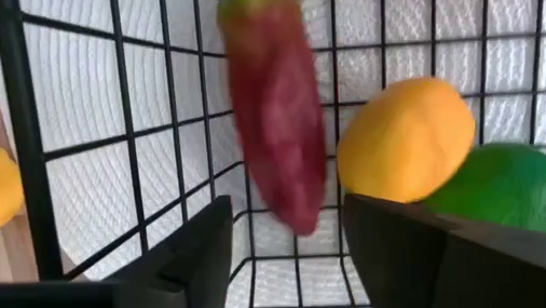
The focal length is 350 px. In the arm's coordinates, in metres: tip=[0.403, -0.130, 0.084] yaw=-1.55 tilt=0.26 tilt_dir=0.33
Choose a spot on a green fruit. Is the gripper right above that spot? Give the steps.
Green fruit: at (509, 185)
Spot straight below the gripper: (289, 178)
Error right in the image ≈ 0.096 m
Error up in the image ≈ -0.002 m
Image right, in the arm's axes = (cos(yaw), sin(yaw)) = (cos(-1.55), sin(-1.55)) = (0.021, -1.000)
Image up, in the arm's axes = (-sin(yaw), cos(yaw)) = (1.000, 0.021)
Move = error right * image right + error up * image up = 0.096 * (0.021, -1.000) + (-0.002) * (1.000, 0.021) = (0.000, -0.096) m
Target = tip + move = (0.403, -0.130) + (0.000, -0.096) = (0.403, -0.226) m
Distance to move = sqrt(0.000^2 + (-0.096)^2) = 0.096 m
Lined up (within 0.02 m)? 0.096 >= 0.02, so no
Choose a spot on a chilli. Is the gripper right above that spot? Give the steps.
Chilli: at (277, 116)
Spot straight below the gripper: (289, 178)
Error right in the image ≈ -0.005 m
Error up in the image ≈ 0.028 m
Image right, in the arm's axes = (cos(yaw), sin(yaw)) = (cos(-1.55), sin(-1.55)) = (0.021, -1.000)
Image up, in the arm's axes = (-sin(yaw), cos(yaw)) = (1.000, 0.021)
Move = error right * image right + error up * image up = -0.005 * (0.021, -1.000) + 0.028 * (1.000, 0.021) = (0.028, 0.006) m
Target = tip + move = (0.403, -0.130) + (0.028, 0.006) = (0.431, -0.124) m
Distance to move = sqrt(0.028^2 + 0.006^2) = 0.029 m
Lined up (within 0.02 m)? 0.029 >= 0.02, so no
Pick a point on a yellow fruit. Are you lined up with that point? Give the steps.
Yellow fruit: at (404, 137)
Spot straight below the gripper: (289, 178)
Error right in the image ≈ 0.048 m
Error up in the image ≈ 0.019 m
Image right, in the arm's axes = (cos(yaw), sin(yaw)) = (cos(-1.55), sin(-1.55)) = (0.021, -1.000)
Image up, in the arm's axes = (-sin(yaw), cos(yaw)) = (1.000, 0.021)
Move = error right * image right + error up * image up = 0.048 * (0.021, -1.000) + 0.019 * (1.000, 0.021) = (0.020, -0.048) m
Target = tip + move = (0.403, -0.130) + (0.020, -0.048) = (0.423, -0.178) m
Distance to move = sqrt(0.020^2 + (-0.048)^2) = 0.052 m
Lined up (within 0.02 m)? 0.052 >= 0.02, so no
